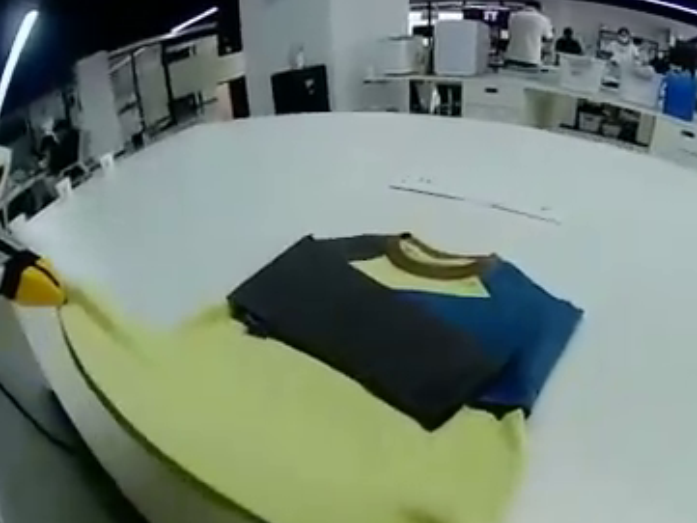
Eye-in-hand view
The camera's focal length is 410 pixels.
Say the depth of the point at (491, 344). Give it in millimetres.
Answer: around 322 mm
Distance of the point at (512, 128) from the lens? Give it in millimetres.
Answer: around 1029 mm
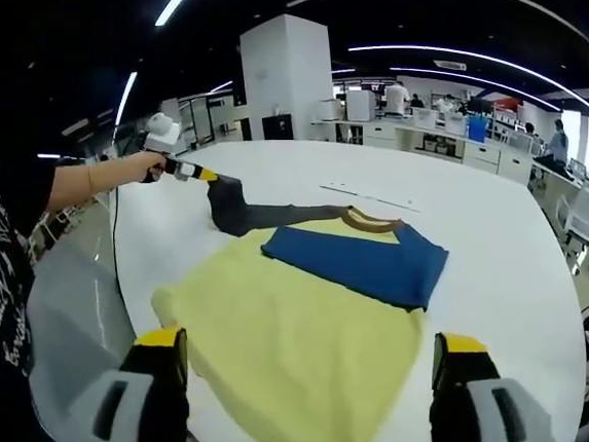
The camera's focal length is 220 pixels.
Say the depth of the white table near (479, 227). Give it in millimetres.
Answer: around 357 mm
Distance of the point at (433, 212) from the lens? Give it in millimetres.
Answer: around 433 mm
